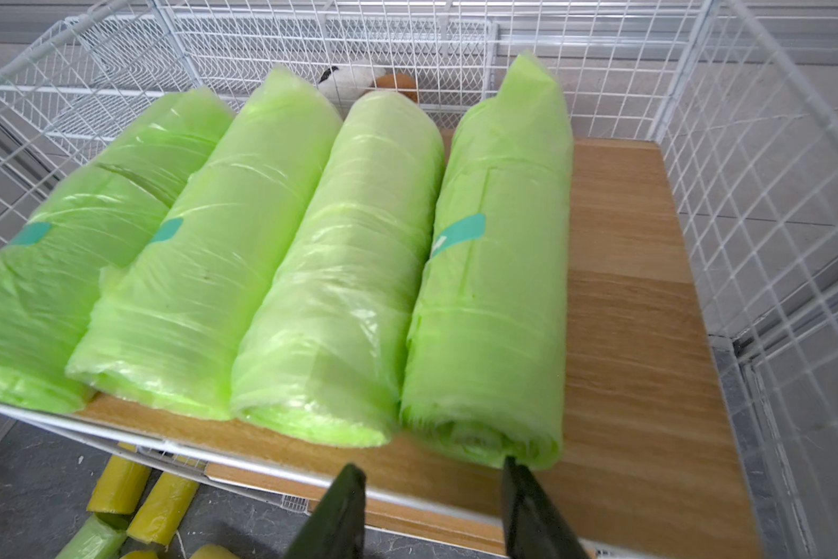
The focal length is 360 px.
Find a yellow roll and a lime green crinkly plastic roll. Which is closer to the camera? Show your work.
Yellow roll: pixel (158, 517), depth ~ 44.3 cm
Lime green crinkly plastic roll: pixel (484, 373), depth ~ 8.6 cm
Compare the depths: 8.6 < 44.3
Answer: lime green crinkly plastic roll
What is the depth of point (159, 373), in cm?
10.2
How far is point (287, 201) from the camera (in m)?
0.143
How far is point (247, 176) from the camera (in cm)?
13.9
